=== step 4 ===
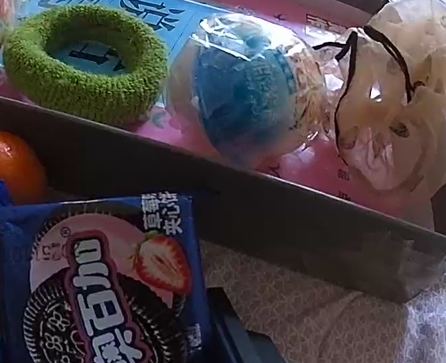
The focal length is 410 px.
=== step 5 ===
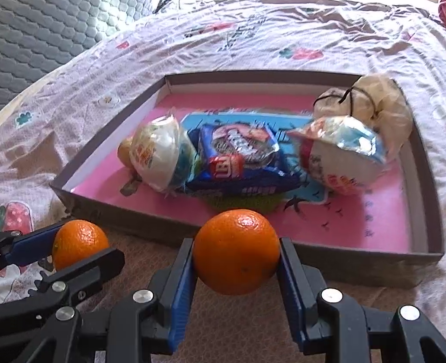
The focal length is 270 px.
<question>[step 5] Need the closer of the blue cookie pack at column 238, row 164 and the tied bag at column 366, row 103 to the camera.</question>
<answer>the blue cookie pack</answer>
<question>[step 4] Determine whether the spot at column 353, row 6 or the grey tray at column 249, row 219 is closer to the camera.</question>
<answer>the grey tray at column 249, row 219</answer>
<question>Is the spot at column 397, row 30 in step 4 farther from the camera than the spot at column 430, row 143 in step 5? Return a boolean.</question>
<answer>false</answer>
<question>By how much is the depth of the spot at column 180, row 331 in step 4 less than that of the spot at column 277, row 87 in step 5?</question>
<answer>0.207 m</answer>
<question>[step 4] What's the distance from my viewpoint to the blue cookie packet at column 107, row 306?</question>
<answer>0.091 m</answer>
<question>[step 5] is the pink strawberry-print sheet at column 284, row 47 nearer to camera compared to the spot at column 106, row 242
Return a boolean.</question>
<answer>false</answer>
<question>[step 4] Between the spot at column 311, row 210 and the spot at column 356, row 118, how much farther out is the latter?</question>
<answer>0.025 m</answer>
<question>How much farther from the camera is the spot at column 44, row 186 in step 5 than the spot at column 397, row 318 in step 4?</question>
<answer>0.139 m</answer>
